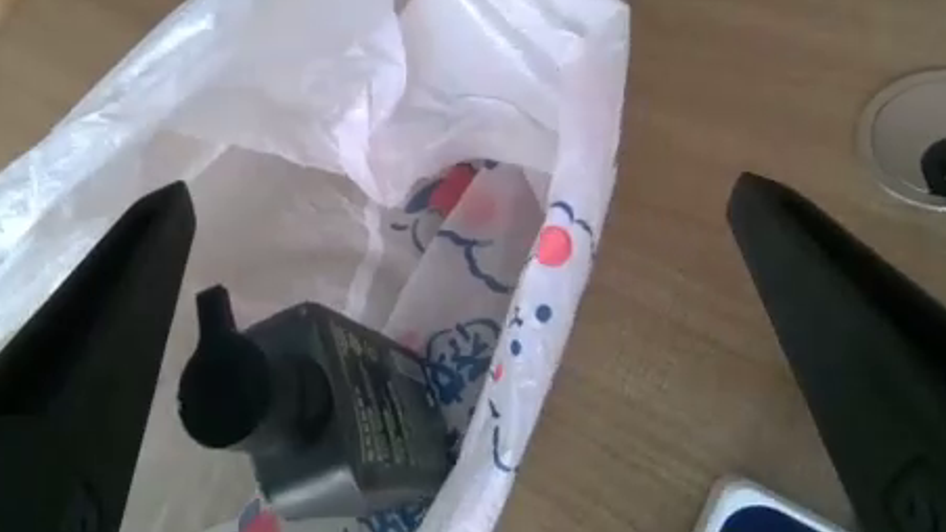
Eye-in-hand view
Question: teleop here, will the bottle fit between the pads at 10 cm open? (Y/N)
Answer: Y.

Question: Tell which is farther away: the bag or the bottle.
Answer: The bag.

